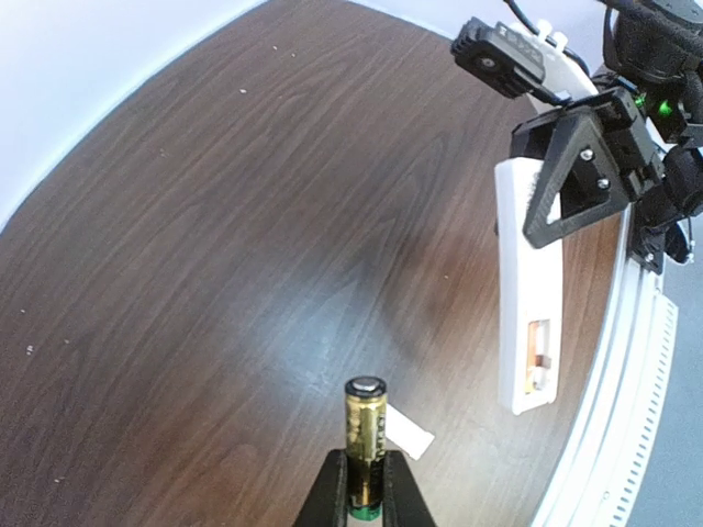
Of the pair the battery at 365,422 and point 149,461, the one farther out is point 149,461.
Judging by eye, the remote at 525,275 is 7.4 in from the camera.
In camera coordinates, point 279,174 has a depth of 15.4 in.
Checking point 240,182 against the cover plate at 409,437, the farther from the camera turns out to be point 240,182.
Between point 138,67 and point 662,433, the lens is nearest to point 662,433.
Point 226,399 lies at roughly 11.7 in from the camera.
The picture puts point 156,44 at a depth of 17.4 in.
